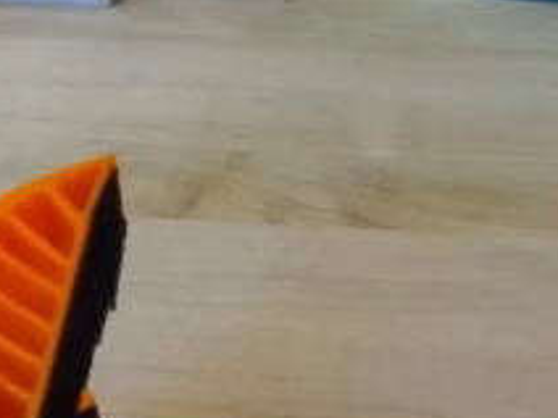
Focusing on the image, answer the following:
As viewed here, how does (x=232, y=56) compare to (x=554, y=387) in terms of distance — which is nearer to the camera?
(x=554, y=387)

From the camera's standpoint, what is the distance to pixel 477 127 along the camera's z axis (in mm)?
446

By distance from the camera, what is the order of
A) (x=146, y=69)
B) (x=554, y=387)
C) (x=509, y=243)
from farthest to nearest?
1. (x=146, y=69)
2. (x=509, y=243)
3. (x=554, y=387)

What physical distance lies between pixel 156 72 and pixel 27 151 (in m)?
0.079

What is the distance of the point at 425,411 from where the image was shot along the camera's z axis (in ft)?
1.103

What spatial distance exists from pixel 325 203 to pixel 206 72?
0.372 ft

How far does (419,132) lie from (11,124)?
191mm

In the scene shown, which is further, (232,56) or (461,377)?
(232,56)

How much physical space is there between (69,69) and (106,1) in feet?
0.195

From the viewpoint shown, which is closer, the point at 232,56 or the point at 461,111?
the point at 461,111

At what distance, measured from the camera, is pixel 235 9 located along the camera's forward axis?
52.8cm

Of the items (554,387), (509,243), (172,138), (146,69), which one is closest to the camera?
(554,387)

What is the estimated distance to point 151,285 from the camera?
15.08 inches

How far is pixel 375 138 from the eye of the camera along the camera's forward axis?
0.444 metres

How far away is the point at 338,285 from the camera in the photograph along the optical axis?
379 mm

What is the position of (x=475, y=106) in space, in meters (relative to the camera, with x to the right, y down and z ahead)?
(0.095, -0.050, 0.457)

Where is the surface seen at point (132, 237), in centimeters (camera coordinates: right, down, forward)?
(-6.0, 1.1, 40.3)

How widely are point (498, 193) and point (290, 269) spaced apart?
0.100 meters

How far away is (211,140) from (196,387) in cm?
13.6

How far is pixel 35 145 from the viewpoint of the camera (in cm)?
44.8

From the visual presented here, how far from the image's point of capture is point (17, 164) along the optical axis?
1.440 feet

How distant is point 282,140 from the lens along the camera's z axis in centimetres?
44.5

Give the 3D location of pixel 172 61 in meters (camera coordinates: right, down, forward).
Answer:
(-0.054, -0.076, 0.494)
